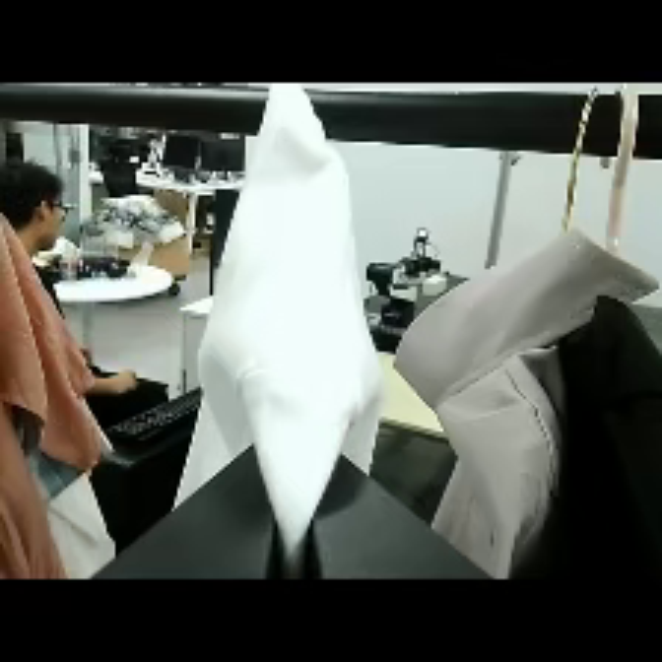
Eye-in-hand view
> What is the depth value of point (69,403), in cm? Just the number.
101.9
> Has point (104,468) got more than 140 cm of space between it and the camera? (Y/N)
Y
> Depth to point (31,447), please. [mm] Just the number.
1027
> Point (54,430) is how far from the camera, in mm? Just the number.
1022
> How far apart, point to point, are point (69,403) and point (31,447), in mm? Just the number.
91
